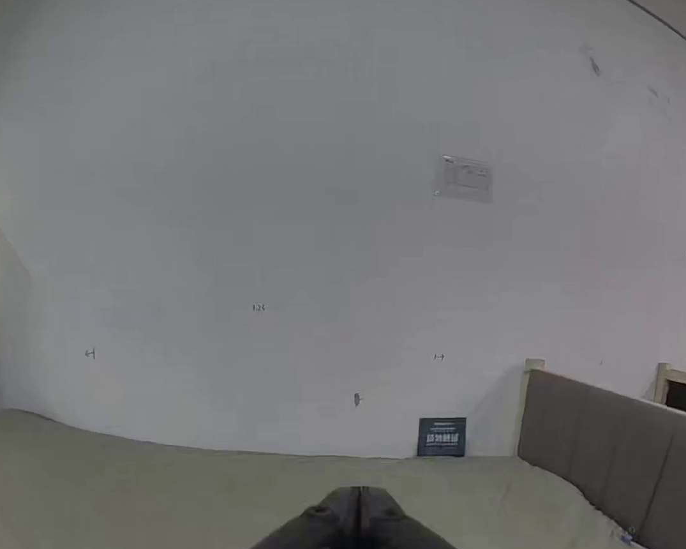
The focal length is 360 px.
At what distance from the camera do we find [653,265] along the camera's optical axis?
124.4 cm

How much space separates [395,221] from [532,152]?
0.639m

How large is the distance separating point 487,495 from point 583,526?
0.900ft

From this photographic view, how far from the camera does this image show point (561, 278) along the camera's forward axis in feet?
3.974

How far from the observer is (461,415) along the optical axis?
113.8 centimetres

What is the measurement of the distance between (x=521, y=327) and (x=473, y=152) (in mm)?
657

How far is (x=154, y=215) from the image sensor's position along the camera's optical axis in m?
1.152

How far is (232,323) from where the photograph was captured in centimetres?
112.8

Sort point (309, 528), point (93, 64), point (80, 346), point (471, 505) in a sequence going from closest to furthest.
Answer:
point (309, 528) < point (471, 505) < point (80, 346) < point (93, 64)

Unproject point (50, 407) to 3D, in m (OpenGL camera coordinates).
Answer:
(-1.152, -0.458, -1.049)

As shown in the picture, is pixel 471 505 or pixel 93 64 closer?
pixel 471 505

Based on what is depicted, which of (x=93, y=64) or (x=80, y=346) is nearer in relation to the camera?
(x=80, y=346)

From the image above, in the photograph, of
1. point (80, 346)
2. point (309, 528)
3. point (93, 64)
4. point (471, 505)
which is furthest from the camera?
point (93, 64)

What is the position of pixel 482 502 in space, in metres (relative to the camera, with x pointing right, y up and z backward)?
(0.341, -0.546, -0.716)

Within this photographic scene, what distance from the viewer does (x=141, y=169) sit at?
1167 millimetres

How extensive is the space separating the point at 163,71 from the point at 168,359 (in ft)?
3.645

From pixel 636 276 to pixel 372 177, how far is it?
3.932 feet

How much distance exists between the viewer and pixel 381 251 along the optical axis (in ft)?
3.873

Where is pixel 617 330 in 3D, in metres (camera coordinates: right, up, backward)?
(1.135, -0.189, -1.208)

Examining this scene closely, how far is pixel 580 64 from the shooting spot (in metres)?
1.308

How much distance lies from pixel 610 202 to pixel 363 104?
1.082 m

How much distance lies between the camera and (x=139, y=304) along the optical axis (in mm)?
1117
